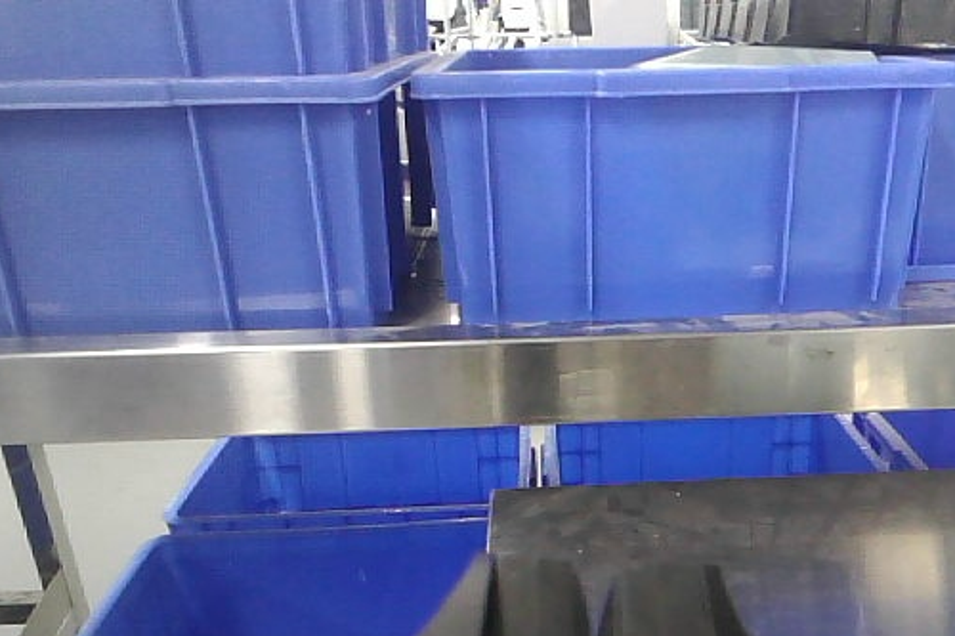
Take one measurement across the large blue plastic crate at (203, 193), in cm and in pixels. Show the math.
Actual size ≈ 16.0 cm
Edges: (200, 81), (207, 329)
Size in the image = √((207 - 200)² + (329 - 81)²) = 248 px
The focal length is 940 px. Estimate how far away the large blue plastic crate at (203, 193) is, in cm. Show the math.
Distance from the camera = focal length · actual size / size in the image = 940 · 16.0 / 248 = 60.6 cm
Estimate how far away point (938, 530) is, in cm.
57.0
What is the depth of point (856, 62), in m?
0.611
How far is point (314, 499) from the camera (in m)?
1.554
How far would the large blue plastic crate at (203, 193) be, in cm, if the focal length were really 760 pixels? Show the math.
Distance from the camera = focal length · actual size / size in the image = 760 · 16.0 / 248 = 49.0 cm
